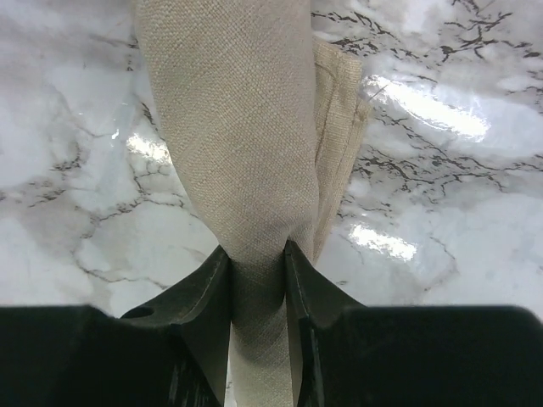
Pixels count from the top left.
<question>What distance is the spot at (68, 269) from the camera at?</question>
<answer>7 inches</answer>
<question>Say which is nearer to the lens: the spot at (221, 366) or the spot at (484, 209).</question>
<answer>the spot at (221, 366)</answer>
<question>So how far away from us is the spot at (439, 157) in this picture?</question>
<answer>6 inches</answer>
